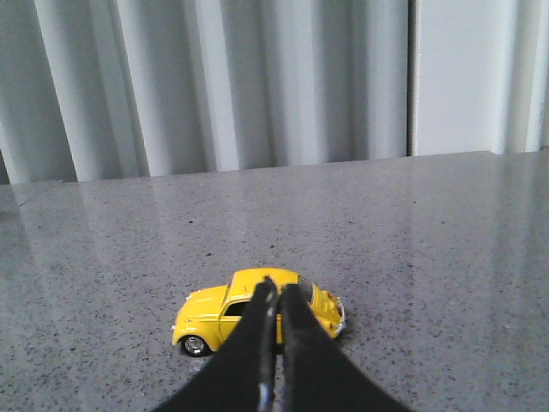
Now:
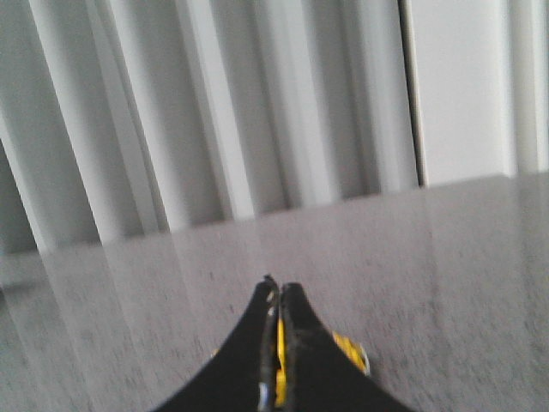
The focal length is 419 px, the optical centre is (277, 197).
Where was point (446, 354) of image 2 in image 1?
[421, 312]
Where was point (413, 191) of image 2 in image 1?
[401, 159]
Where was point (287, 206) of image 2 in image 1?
[273, 163]
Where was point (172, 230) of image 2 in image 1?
[153, 175]
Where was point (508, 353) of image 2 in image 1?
[481, 315]
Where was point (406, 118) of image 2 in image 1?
[402, 85]
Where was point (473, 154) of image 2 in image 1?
[464, 129]
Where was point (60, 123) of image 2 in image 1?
[41, 50]
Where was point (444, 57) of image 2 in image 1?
[449, 25]
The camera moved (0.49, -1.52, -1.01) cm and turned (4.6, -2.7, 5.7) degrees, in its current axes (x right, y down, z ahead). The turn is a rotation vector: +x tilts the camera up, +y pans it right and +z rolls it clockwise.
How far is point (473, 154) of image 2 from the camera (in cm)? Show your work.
Same point in image 1: (464, 129)
Lens distortion: small
Without the rotation = (464, 129) rotated by (-4.6, 2.7, -5.7) degrees = (480, 143)
Parallax in y = 143 - 154 = -11 px
Pixels from centre = 143 - 197 = -54 px
Depth = (focal length * move down - pixels from centre * move ahead) / parallax = (419 * (-1.52) - (-54) * (-1.01)) / (-11) = (-636.88 - 54.54) / (-11) = -691.42 / (-11) = 62.9 cm
